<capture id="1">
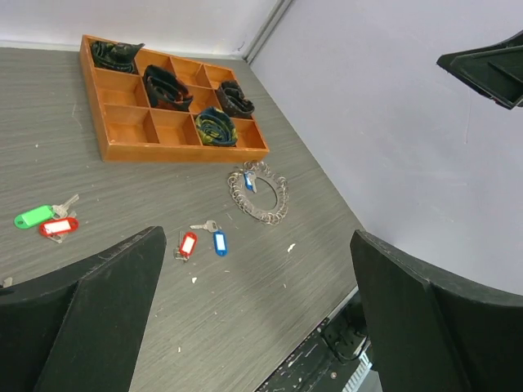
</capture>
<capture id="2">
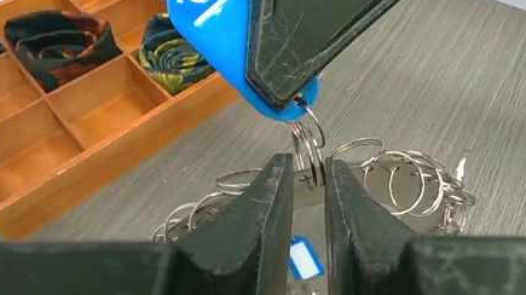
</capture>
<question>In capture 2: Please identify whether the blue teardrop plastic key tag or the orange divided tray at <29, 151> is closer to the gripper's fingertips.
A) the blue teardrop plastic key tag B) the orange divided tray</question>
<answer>A</answer>
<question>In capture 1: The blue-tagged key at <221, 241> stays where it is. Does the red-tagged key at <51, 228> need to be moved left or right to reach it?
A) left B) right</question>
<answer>B</answer>
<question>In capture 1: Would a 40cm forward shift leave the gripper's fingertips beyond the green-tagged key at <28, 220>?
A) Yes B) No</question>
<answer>A</answer>
